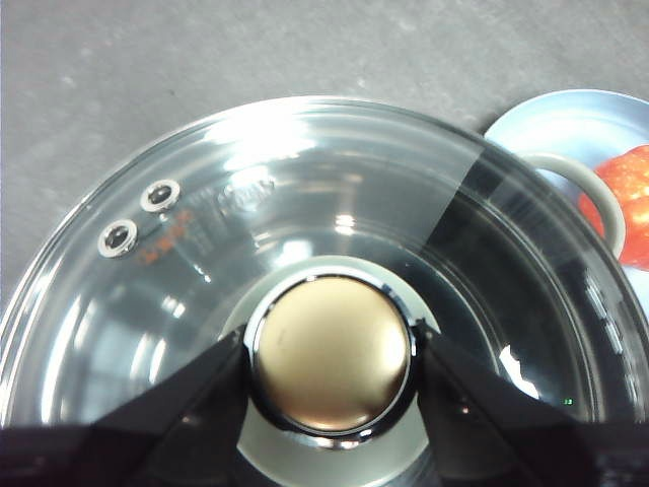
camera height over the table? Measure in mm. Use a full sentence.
The camera is 315 millimetres above the table.

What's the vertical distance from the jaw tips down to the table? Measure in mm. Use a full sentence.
The fingertips are 182 millimetres off the table.

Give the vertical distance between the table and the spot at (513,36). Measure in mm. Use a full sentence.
Relative to the table, the height of the spot at (513,36) is 0 millimetres.

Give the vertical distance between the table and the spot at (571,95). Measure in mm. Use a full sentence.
Measured up from the table, the spot at (571,95) is at 18 millimetres.

